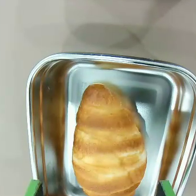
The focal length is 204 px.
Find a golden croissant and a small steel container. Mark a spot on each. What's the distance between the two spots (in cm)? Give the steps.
Golden croissant: at (109, 148), depth ≈ 16.3 cm
Small steel container: at (37, 91), depth ≈ 14.8 cm
Offset across the image ≈ 7.1 cm
Depth offset = 16.3 − 14.8 = 1.5 cm
Total distance = √(offset across the image² + depth offset²) = √(7.1² + 1.5²) = 7.3 cm
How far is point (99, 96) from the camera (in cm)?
16.5
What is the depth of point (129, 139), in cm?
16.5
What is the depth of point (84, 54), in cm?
12.4
